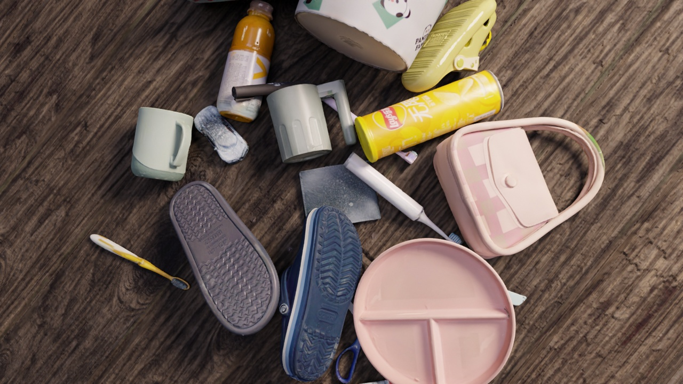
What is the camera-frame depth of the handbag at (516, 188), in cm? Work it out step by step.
Opposite edges: (434, 168), (604, 168)
True span across the line of sight: about 25.2 cm
Span in pixels = 604 - 434 = 170 px
Focal length: about 490 px
Depth = focal length * true span / span in pixels = 490 * 25.2 / 170 = 72.6 cm
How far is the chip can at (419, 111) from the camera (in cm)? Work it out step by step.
Opposite edges: (358, 141), (501, 87)
True span across the line of sight: about 22.8 cm
Span in pixels = sqrt((501 - 358)^2 + (141 - 87)^2) = 153 px
Depth = focal length * true span / span in pixels = 490 * 22.8 / 153 = 73.0 cm
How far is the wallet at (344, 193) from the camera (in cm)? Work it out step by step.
Opposite edges: (301, 192), (376, 193)
True span across the line of sight: about 12.0 cm
Span in pixels = sqrt((376 - 301)^2 + (193 - 192)^2) = 75 px
Depth = focal length * true span / span in pixels = 490 * 12.0 / 75 = 78.4 cm
